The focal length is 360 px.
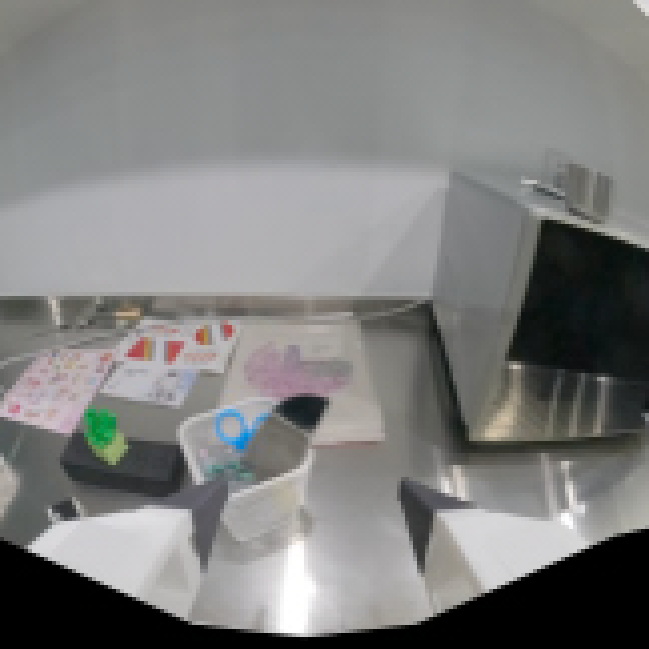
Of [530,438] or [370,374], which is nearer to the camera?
[530,438]

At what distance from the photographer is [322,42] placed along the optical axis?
446mm

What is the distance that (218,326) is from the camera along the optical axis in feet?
2.13

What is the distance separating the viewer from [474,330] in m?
0.40

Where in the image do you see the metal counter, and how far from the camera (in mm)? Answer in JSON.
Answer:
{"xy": [378, 474], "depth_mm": 375}

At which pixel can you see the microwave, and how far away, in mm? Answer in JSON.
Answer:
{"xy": [566, 330], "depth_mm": 478}

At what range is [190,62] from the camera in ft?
1.48

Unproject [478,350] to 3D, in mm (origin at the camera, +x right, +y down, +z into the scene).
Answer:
(180, 30, 381)

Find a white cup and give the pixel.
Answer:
(274, 474)

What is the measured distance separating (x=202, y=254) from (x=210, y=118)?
0.26 m

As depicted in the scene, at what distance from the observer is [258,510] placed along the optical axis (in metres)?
0.26

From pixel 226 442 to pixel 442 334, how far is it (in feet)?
1.34

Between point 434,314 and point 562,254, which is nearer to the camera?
point 562,254

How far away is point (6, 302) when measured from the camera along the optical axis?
692 millimetres

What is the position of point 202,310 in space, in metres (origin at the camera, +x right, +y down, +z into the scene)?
(-0.249, -0.029, 0.685)

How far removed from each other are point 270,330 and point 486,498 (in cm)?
46.1

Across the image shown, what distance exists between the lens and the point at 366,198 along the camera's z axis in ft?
1.96

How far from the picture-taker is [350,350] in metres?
0.59

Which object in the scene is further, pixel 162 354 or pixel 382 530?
pixel 162 354

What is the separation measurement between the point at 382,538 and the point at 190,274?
58.2cm
